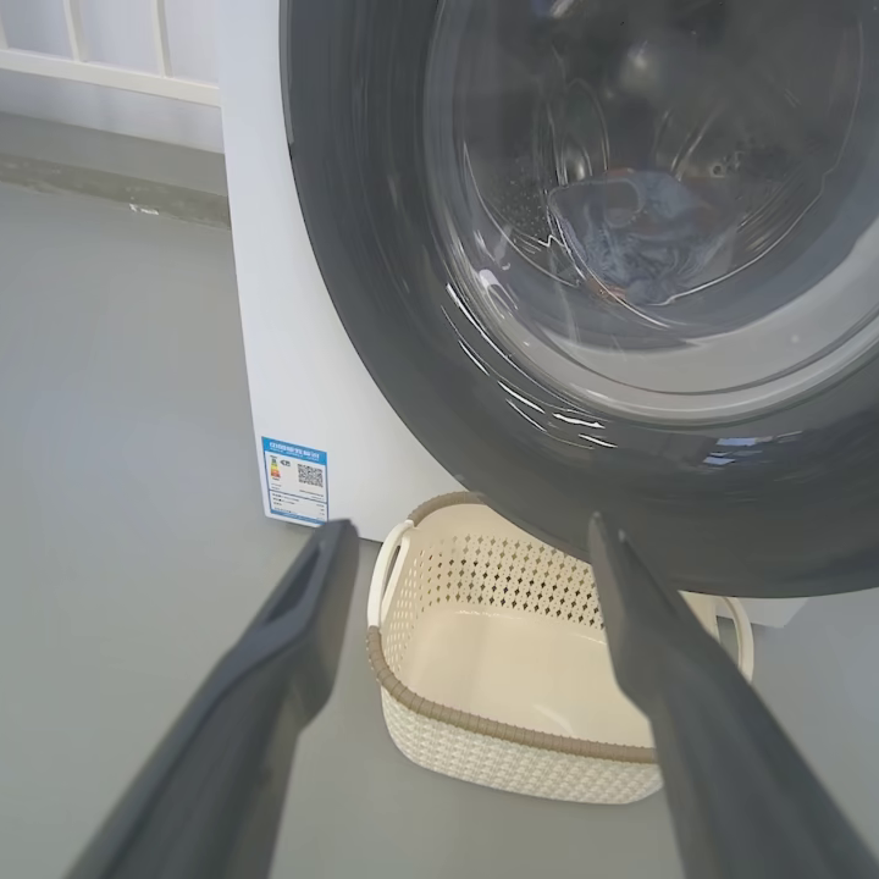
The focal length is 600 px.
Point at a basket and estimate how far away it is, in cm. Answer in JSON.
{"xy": [515, 642], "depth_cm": 58.6}
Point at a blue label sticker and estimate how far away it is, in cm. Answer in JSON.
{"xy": [292, 462], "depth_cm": 57.8}
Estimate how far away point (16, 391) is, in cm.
72.4
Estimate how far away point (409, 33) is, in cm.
34.8
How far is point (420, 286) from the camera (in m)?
0.428
